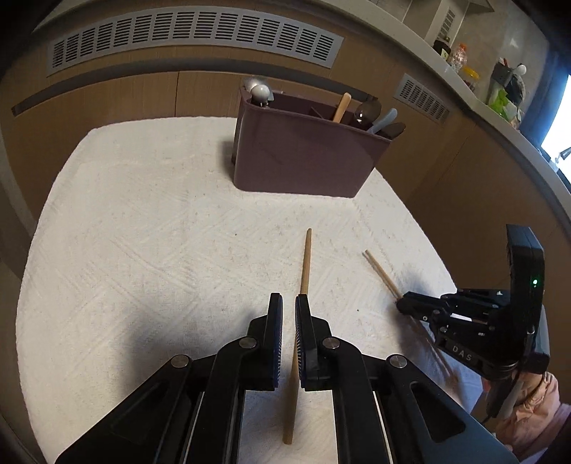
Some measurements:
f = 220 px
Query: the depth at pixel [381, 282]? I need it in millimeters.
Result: 222
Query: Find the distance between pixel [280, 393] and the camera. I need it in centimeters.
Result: 13.2
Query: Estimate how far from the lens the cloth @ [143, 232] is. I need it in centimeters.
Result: 17.7
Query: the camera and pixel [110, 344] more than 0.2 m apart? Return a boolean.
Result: False
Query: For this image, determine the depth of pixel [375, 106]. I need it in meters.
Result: 0.250
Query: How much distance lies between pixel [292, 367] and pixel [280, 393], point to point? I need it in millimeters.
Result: 22
